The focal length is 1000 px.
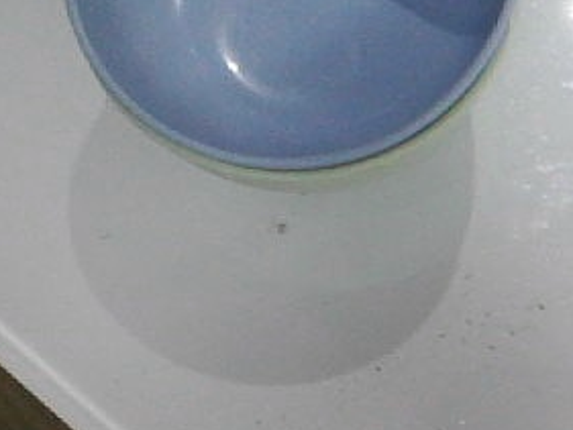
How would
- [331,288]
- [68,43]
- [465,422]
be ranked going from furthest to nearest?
[68,43] > [331,288] > [465,422]

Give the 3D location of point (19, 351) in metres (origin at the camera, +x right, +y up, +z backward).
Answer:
(-0.087, -0.045, -0.343)

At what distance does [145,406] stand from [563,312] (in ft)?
0.46

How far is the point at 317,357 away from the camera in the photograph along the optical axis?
328mm

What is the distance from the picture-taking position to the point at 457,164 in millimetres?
345

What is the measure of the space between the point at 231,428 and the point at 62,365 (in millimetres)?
60

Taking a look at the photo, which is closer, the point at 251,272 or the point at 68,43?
the point at 251,272

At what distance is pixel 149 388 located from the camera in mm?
332

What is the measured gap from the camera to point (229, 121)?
1.090 feet

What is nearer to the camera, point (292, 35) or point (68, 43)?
point (292, 35)

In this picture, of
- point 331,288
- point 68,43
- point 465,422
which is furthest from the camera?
point 68,43

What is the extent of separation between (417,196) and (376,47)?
5.2 centimetres

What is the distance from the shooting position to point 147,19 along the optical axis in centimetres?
33.8

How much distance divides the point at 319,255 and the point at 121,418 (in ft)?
0.27

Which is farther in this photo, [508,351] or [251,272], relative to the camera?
[251,272]

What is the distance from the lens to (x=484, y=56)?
276mm

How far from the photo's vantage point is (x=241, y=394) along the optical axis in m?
0.33

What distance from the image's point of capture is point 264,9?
0.36 metres

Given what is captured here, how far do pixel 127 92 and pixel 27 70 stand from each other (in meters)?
0.09

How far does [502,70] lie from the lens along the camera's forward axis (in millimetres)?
355

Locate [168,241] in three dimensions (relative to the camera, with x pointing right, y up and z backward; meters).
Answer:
(-0.040, -0.009, -0.349)

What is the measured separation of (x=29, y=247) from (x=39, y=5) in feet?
0.31

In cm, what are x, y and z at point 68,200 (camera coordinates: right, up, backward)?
(-7.4, 0.5, -35.9)
